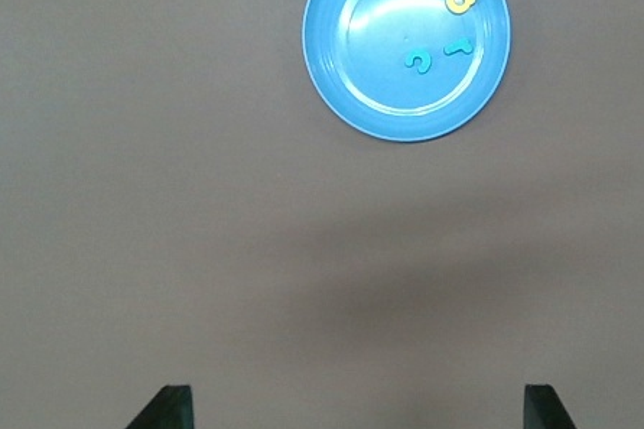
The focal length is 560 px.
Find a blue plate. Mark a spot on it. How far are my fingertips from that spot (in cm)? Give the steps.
Where the fingertips would meet: at (360, 397), depth ~ 16.4 cm
Blue plate: at (377, 85), depth ~ 55.4 cm
Forward = object depth - fingertip depth = 55.4 - 16.4 = 39.0 cm
Right of the fingertips ~ -0.8 cm
Down from the fingertips ~ -16.1 cm
Total distance = sqrt(forward**2 + right**2 + down**2) = sqrt(39.0**2 + (-0.8)**2 + (-16.1)**2) = 42.2 cm
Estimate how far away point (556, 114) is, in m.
0.565
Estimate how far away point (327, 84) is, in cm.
54.6
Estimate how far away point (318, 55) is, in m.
0.541
